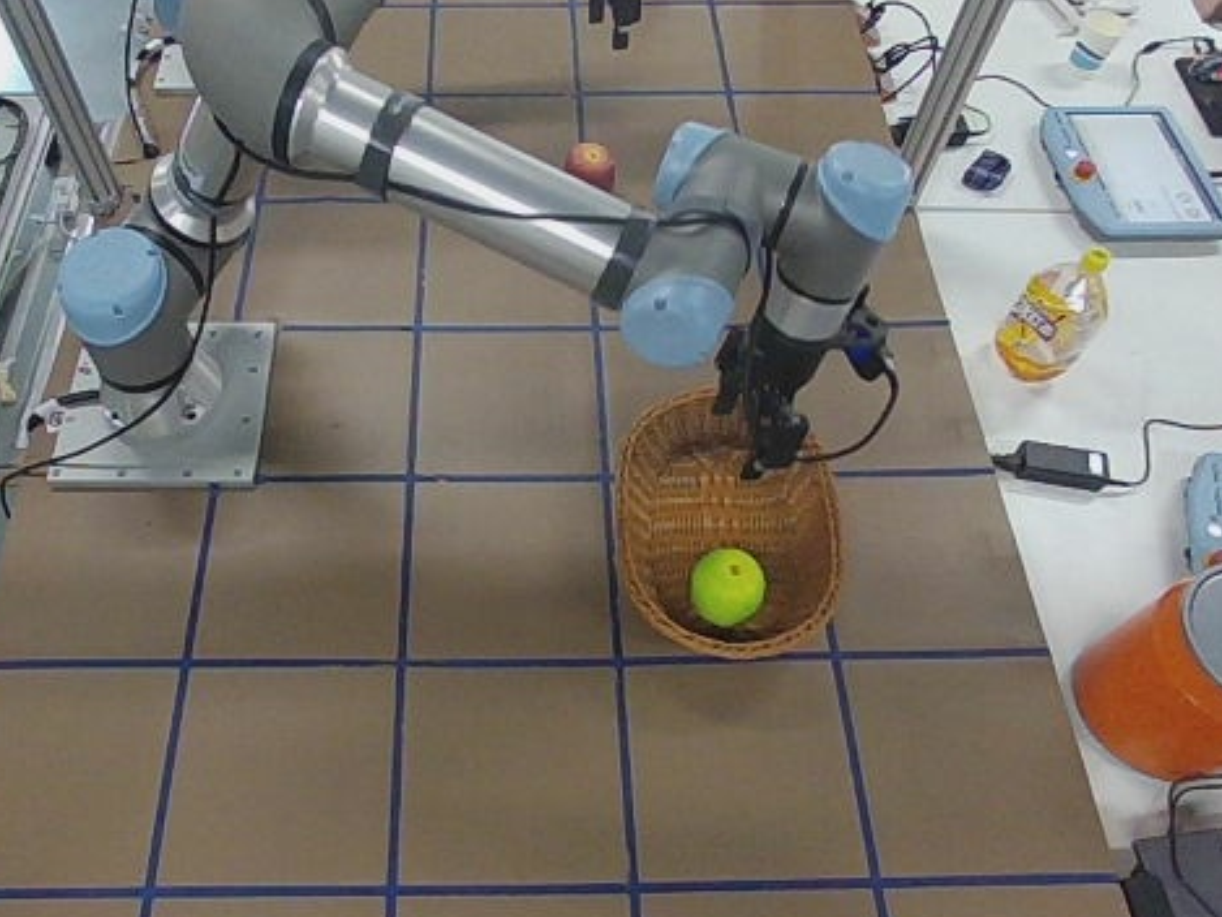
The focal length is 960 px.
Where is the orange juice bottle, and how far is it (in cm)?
(1056, 321), 125.9 cm
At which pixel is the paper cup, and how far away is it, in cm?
(1100, 29), 163.0 cm
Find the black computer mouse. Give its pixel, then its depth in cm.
(991, 170), 153.2 cm
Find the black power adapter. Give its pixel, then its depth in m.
(1056, 465), 1.256 m
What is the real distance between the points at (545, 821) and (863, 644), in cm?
40.6
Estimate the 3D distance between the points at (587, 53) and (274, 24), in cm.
104.1
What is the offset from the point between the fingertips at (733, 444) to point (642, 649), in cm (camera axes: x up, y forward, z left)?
-22.4, 6.4, 8.6
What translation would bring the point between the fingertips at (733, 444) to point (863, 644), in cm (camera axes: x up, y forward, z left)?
-21.8, 6.6, -16.1
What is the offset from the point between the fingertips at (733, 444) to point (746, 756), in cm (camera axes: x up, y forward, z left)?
-32.8, 0.4, -1.5
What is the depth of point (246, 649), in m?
1.075
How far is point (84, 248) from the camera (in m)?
1.041
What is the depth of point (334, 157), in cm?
72.3
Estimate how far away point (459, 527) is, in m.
1.151
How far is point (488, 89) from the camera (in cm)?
155.4
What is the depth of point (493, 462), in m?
1.196
